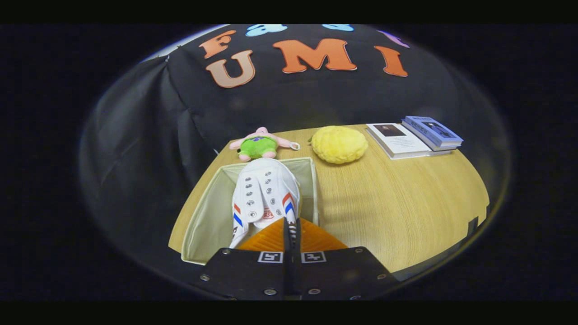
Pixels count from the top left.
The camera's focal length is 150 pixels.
point <200, 143> camera depth (inches):
33.0
nearer to lens (point <366, 73> / point <192, 90>):
point <366, 73>
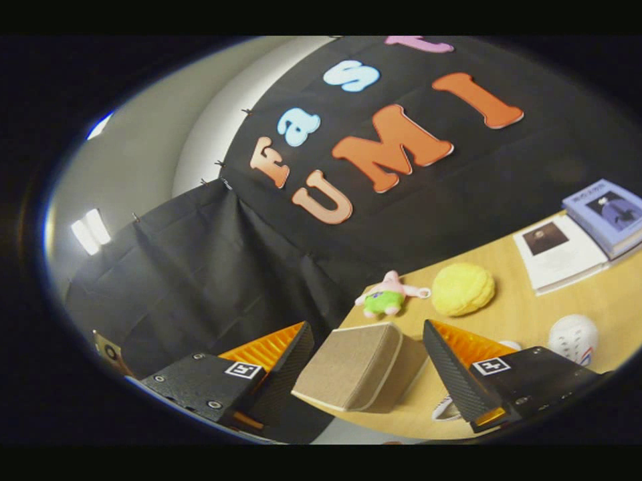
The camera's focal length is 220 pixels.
point <376, 196> camera depth (inches):
32.3
nearer to lens (point <428, 231> / point <441, 105>):
point <441, 105>
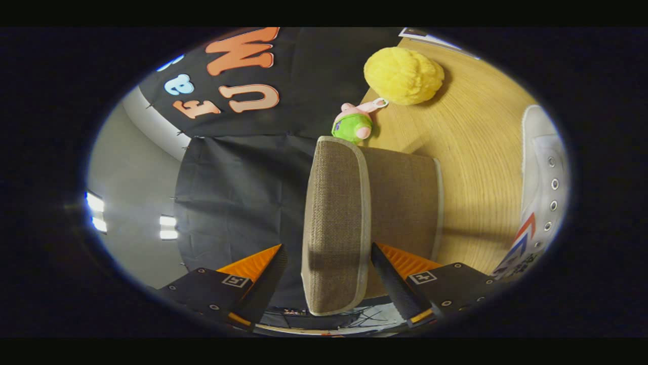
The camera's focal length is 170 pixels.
point <329, 306> camera depth (inches):
4.2
nearer to lens (point <253, 72> / point <439, 133>):
point <439, 133>
